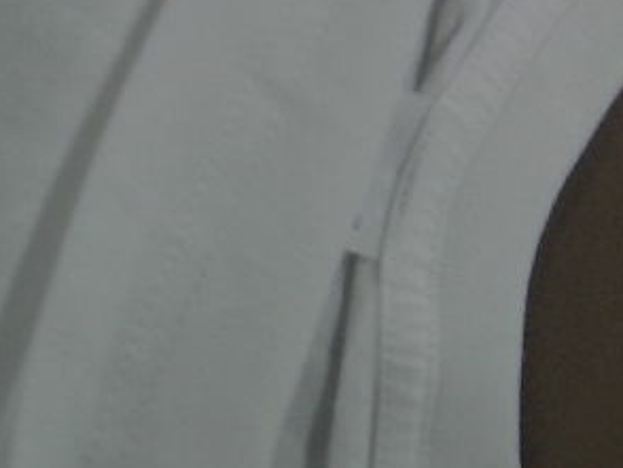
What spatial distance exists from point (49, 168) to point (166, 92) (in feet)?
0.07

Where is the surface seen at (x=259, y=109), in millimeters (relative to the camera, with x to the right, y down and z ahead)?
(-8, -20, 158)

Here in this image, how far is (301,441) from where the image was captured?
157 mm

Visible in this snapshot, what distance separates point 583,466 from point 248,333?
2.60 inches

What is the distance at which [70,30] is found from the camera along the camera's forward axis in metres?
0.15

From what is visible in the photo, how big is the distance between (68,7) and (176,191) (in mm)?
33

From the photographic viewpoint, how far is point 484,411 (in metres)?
0.17

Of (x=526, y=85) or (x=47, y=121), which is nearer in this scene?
(x=47, y=121)

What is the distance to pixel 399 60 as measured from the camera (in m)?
0.17

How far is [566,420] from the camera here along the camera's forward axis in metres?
0.18

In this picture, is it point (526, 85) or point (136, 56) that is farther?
point (526, 85)

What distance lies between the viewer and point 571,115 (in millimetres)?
180

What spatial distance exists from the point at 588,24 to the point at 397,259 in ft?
0.19

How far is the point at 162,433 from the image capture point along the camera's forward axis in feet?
0.48

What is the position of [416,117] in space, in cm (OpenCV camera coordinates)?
(1.7, -2.0, 16.9)

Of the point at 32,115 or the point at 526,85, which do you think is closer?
the point at 32,115

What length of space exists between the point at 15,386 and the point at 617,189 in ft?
0.37

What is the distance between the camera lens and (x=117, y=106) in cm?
15.1

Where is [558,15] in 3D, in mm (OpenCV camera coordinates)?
(43, -39, 181)

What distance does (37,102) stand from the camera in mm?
147

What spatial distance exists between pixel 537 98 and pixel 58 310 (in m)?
0.09
